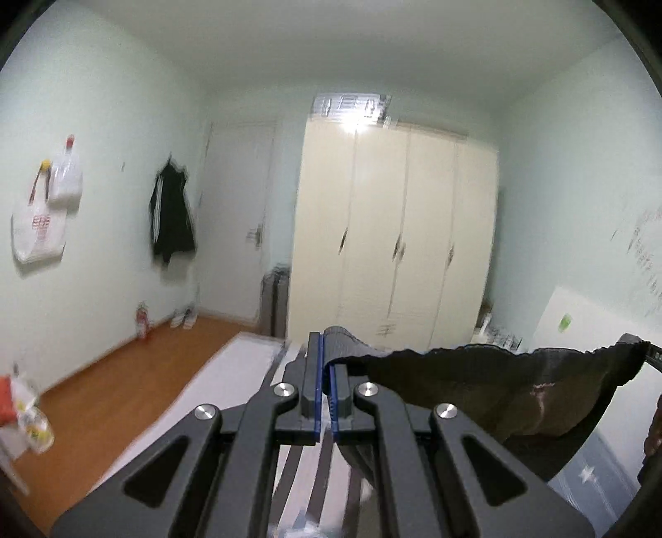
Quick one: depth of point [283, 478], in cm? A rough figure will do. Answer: 56 centimeters
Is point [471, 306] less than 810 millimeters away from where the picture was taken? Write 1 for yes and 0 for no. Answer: 0
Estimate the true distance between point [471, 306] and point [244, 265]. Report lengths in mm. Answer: 2159 millimeters
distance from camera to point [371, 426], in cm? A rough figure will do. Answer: 7 centimeters
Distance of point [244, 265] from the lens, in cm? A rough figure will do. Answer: 253 centimeters
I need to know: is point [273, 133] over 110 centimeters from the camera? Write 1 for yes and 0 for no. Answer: 1
